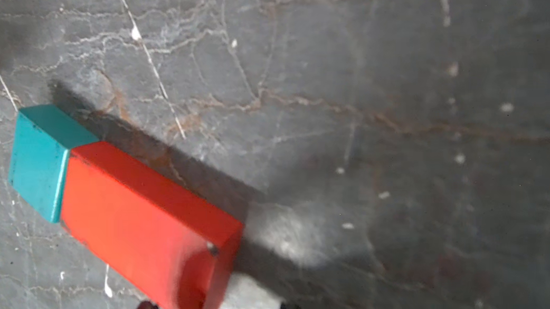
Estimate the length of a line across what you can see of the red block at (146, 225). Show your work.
Physical span ≈ 3.0 cm
Edge pixels: (117, 271), (173, 183)
Apparent span = sqrt((173 - 117)^2 + (271 - 183)^2) = 104 px
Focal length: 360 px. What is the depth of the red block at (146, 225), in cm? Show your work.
Depth = focal length * physical span / apparent span = 360 * 3.0 / 104 = 10.4 cm
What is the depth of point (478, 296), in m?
0.076
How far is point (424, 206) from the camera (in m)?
0.078
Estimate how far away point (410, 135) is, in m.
0.078
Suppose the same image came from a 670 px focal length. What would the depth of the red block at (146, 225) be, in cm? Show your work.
Depth = focal length * physical span / apparent span = 670 * 3.0 / 104 = 19.3 cm
